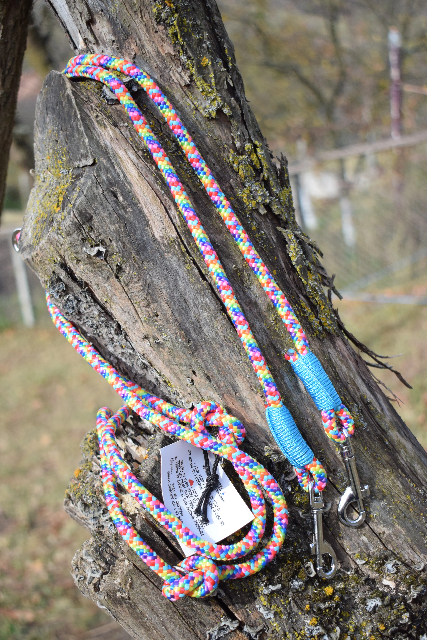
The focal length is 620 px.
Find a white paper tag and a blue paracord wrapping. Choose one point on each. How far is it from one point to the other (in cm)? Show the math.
White paper tag: pixel (191, 490), depth ≈ 41.7 cm
Blue paracord wrapping: pixel (289, 436), depth ≈ 39.3 cm
Gap across the image ≈ 7.5 cm
Depth gap = 41.7 - 39.3 = 2.4 cm
Total distance = sqrt(gap across the image^2 + depth gap^2) = sqrt(7.5^2 + 2.4^2) = 7.9 cm
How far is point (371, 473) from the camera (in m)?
0.418
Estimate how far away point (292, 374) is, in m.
0.414
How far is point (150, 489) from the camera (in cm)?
41.5
